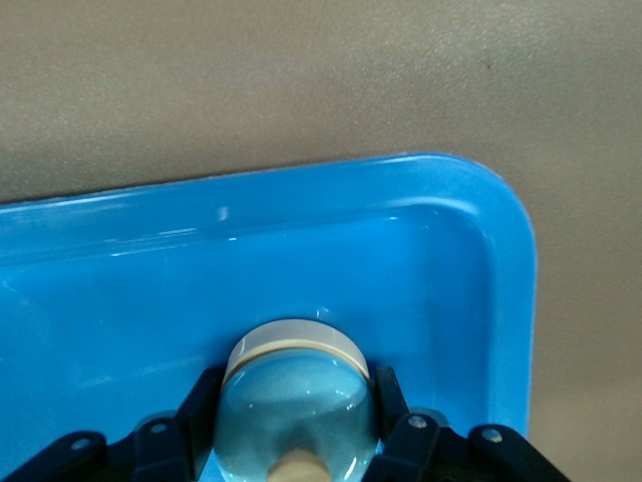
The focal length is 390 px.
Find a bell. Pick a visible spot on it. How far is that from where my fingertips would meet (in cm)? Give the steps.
Where the fingertips would meet: at (297, 384), depth ≈ 16.4 cm
Bell: at (293, 397), depth ≈ 12.4 cm
Forward = object depth − fingertip depth = 12.4 − 16.4 = -4.0 cm
Right of the fingertips ≈ 0.1 cm
Down from the fingertips ≈ -1.0 cm
Straight-line distance = √(forward² + right² + down²) = √((-4.0)² + 0.1² + (-1.0)²) = 4.1 cm
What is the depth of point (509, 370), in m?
0.127
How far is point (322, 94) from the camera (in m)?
0.129
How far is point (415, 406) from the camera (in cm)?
16.3
